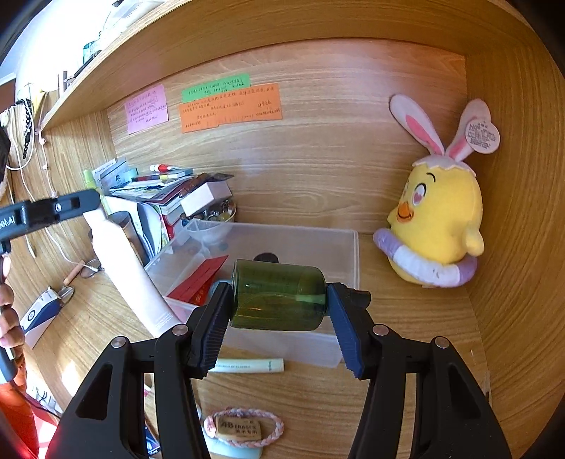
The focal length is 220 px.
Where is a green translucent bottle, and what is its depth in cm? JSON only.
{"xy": [275, 297], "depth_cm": 10.9}
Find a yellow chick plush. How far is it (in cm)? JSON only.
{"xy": [432, 244], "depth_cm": 20.5}
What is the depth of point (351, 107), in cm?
28.4
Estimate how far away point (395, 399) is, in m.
0.041
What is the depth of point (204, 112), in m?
0.347
